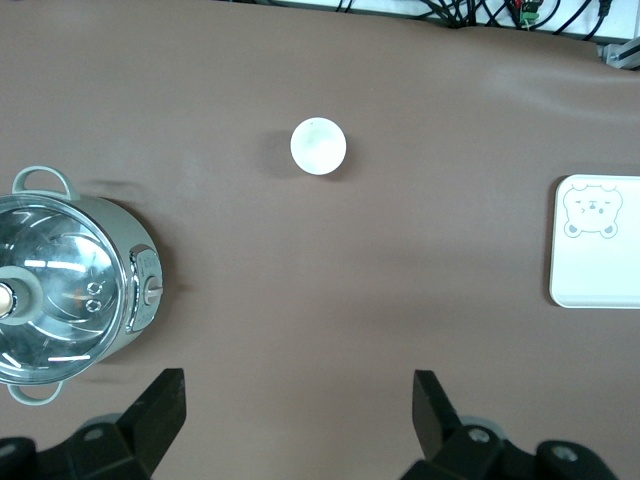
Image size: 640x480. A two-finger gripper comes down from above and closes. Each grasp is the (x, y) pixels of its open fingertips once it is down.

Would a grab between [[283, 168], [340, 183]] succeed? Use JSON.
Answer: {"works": false, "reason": "slips"}

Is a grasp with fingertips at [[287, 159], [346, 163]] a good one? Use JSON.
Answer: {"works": true}

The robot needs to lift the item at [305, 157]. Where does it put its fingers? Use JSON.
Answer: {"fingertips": [[288, 145], [346, 156]]}

